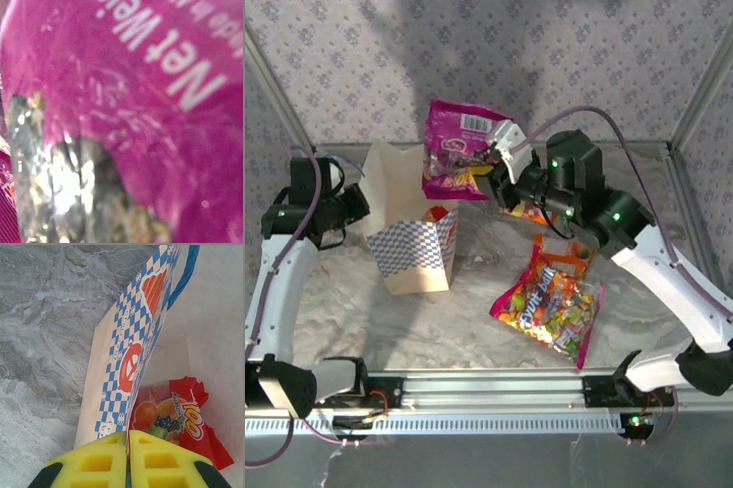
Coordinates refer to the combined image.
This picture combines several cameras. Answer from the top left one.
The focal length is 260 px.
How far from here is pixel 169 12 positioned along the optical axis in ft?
0.192

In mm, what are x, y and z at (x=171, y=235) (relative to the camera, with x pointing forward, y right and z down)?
(50, 10, 22)

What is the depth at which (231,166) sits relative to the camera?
0.050 m

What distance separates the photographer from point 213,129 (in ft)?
0.173

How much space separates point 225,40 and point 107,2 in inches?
1.14

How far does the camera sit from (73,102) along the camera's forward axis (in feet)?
0.206

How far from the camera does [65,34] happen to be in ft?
0.218

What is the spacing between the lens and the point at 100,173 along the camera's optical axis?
57 millimetres

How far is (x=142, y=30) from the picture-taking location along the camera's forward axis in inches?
2.35

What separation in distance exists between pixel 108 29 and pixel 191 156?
0.114 ft

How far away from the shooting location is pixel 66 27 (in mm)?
67

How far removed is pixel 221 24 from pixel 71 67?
0.115 ft

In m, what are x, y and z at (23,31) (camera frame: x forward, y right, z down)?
(0.073, -0.026, -0.024)

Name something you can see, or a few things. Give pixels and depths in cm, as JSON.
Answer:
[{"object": "purple packet", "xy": [185, 104], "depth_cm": 5.4}]

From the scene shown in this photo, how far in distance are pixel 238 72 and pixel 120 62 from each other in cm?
2.5

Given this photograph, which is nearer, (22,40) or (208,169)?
(208,169)
